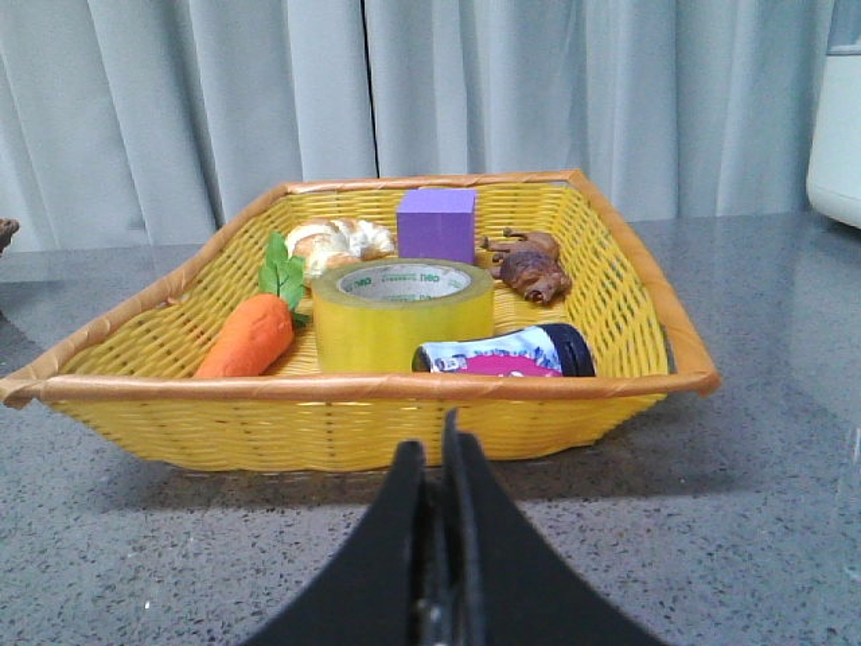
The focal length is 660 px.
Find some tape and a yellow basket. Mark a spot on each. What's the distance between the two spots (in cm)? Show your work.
Tape: at (378, 308), depth ≈ 35.3 cm
Yellow basket: at (342, 429), depth ≈ 27.4 cm
Offset in the image plane ≈ 5.1 cm
Depth offset = 35.3 − 27.4 = 7.9 cm
Straight-line distance = √(offset in the image plane² + depth offset²) = √(5.1² + 7.9²) = 9.4 cm
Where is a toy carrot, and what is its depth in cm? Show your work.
Position in the image: (256, 333)
Edges: (238, 305), (294, 335)
Span in pixels = √((294 − 238)² + (335 − 305)²) = 64 px
Real span ≈ 3.9 cm
Depth = focal length × real span / span in pixels = 660 × 3.9 / 64 = 40.2 cm
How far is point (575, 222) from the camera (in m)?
0.532
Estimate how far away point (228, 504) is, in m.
0.296
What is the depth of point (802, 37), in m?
0.678
